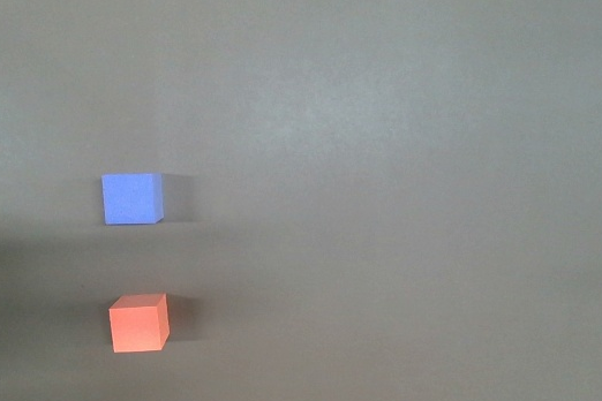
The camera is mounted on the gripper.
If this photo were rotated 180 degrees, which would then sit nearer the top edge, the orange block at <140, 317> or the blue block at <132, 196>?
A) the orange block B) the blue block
A
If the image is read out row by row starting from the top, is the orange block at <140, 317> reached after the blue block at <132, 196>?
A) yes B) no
A
